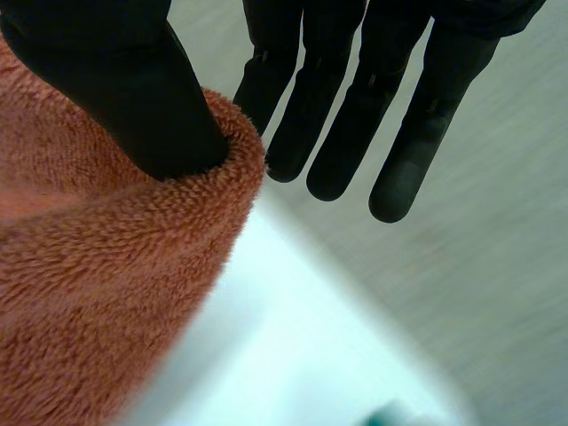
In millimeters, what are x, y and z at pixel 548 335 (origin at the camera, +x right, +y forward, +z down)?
(394, 511, 186)

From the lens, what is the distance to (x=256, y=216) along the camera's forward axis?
1.948 ft

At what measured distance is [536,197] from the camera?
0.483m

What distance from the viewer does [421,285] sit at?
0.563 metres

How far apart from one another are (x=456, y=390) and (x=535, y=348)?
140 mm

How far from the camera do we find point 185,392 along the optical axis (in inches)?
10.62

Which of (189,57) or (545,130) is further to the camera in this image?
(189,57)

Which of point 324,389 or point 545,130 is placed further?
point 545,130

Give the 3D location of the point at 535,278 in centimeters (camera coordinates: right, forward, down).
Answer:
(37.0, 50.3, 9.9)

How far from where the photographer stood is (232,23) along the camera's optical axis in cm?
59.0

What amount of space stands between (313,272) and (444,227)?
21.6cm

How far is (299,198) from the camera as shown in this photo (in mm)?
609

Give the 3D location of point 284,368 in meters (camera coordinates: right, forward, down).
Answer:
(0.004, 0.362, 0.165)

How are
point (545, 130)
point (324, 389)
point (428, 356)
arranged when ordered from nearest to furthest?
1. point (324, 389)
2. point (545, 130)
3. point (428, 356)

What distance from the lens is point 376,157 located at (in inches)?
21.71

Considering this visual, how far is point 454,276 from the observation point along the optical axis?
0.542 meters

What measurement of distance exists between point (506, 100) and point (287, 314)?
1.361 feet

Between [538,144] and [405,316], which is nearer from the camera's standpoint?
[538,144]

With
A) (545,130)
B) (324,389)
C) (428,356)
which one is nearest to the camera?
(324,389)

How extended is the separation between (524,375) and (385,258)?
0.271 m

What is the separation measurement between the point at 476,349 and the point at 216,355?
44.7 cm

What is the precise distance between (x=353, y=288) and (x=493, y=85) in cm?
37.3

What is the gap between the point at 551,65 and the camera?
0.453 meters
